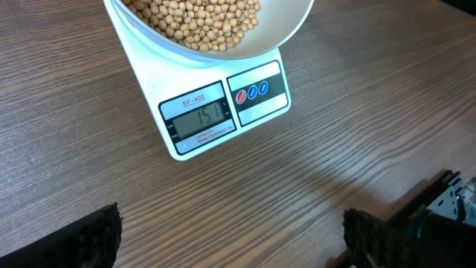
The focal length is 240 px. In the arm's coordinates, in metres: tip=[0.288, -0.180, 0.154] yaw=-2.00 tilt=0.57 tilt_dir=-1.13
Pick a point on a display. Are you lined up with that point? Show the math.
Display: pixel (194, 122)
Spot straight below the gripper: (175, 162)
Error right in the picture ≈ 0.015 m
Error up in the picture ≈ 0.041 m
Picture right, in the arm's axes = (cos(yaw), sin(yaw)) = (cos(-2.00), sin(-2.00)) = (-0.416, -0.909)
Picture up, in the arm's axes = (-sin(yaw), cos(yaw)) = (0.909, -0.416)
Move = error right × picture right + error up × picture up = 0.015 × (-0.416, -0.909) + 0.041 × (0.909, -0.416) = (0.031, -0.031) m
Target = tip + move = (0.288, -0.180) + (0.031, -0.031) = (0.319, -0.211) m
Distance to move = √(0.031² + (-0.031)²) = 0.044 m
Lined up (within 0.02 m)? 0.044 ≥ 0.02, so no
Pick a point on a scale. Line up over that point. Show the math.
Scale: pixel (213, 97)
Spot straight below the gripper: (175, 162)
Error right in the picture ≈ 0.035 m
Error up in the picture ≈ 0.066 m
Picture right, in the arm's axes = (cos(yaw), sin(yaw)) = (cos(-2.00), sin(-2.00)) = (-0.416, -0.909)
Picture up, in the arm's axes = (-sin(yaw), cos(yaw)) = (0.909, -0.416)
Move = error right × picture right + error up × picture up = 0.035 × (-0.416, -0.909) + 0.066 × (0.909, -0.416) = (0.045, -0.059) m
Target = tip + move = (0.288, -0.180) + (0.045, -0.059) = (0.333, -0.239) m
Distance to move = √(0.045² + (-0.059)²) = 0.074 m
Lined up already (within 0.02 m)? 0.074 ≥ 0.02, so no
